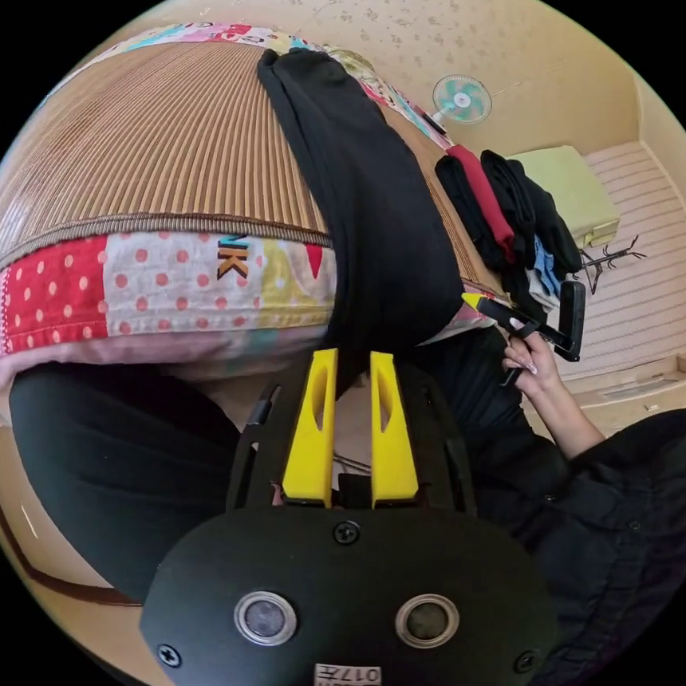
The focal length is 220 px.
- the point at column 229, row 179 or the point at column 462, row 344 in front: The point at column 229, row 179.
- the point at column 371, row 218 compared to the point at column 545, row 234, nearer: The point at column 371, row 218.
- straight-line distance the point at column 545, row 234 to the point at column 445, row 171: 331 millimetres.
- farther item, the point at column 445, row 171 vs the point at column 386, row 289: The point at column 445, row 171.
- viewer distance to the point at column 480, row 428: 353 millimetres.
